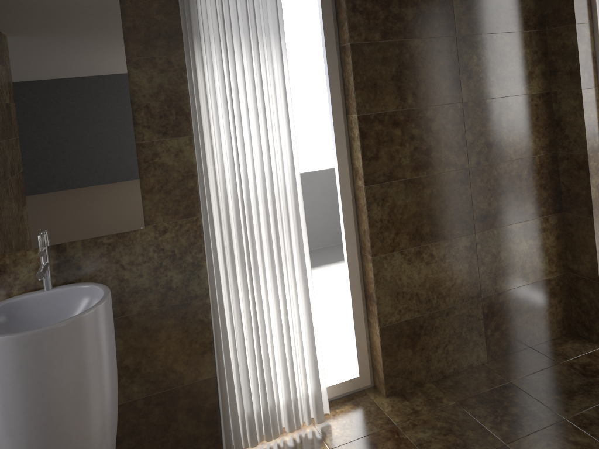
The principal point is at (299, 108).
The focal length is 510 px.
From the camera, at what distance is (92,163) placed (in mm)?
2067

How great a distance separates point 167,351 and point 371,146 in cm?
131

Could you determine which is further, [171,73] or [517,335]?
[517,335]

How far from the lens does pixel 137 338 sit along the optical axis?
6.98 ft

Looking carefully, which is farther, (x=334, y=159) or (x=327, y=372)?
(x=327, y=372)

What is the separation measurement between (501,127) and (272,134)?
4.39ft

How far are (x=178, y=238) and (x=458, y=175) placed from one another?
148 centimetres

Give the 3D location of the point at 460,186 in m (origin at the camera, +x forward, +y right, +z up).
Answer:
(2.71, 0.86, -0.42)

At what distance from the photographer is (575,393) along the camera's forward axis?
2.41 m

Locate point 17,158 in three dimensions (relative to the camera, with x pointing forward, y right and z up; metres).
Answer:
(1.97, -1.10, -0.19)

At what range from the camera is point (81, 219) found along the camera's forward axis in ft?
6.73

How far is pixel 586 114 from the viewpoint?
276 cm

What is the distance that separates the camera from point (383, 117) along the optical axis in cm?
255

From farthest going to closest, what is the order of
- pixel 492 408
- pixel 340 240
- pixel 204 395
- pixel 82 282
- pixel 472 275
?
pixel 340 240
pixel 472 275
pixel 492 408
pixel 204 395
pixel 82 282

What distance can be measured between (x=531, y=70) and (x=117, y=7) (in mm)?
2238

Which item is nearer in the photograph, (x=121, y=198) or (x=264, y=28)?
(x=121, y=198)

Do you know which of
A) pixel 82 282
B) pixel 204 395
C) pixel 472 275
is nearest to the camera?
pixel 82 282

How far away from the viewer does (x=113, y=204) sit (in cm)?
210

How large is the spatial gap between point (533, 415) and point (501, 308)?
1.91 feet

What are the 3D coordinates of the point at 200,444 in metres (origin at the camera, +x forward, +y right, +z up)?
(2.21, -0.43, -1.47)

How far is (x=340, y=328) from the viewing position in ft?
11.1

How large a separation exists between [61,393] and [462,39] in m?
2.37

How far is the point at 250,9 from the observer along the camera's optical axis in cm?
229
